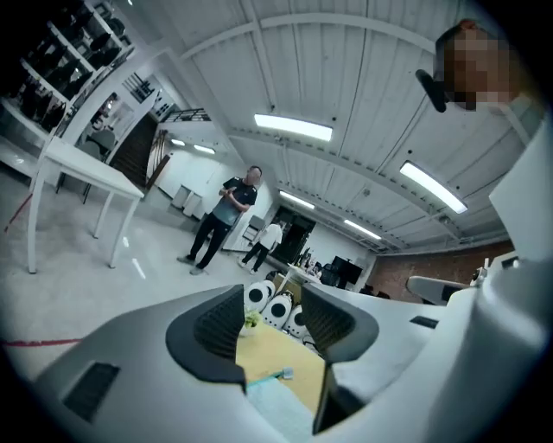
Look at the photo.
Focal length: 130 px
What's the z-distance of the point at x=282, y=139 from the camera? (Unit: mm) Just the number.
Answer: 2127
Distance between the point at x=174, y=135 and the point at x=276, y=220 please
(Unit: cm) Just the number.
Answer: 587.2
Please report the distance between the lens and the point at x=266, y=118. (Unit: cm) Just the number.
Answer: 164.2
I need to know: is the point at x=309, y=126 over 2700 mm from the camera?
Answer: No
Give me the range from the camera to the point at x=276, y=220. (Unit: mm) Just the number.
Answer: 5803
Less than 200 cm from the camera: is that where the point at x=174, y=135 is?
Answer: No
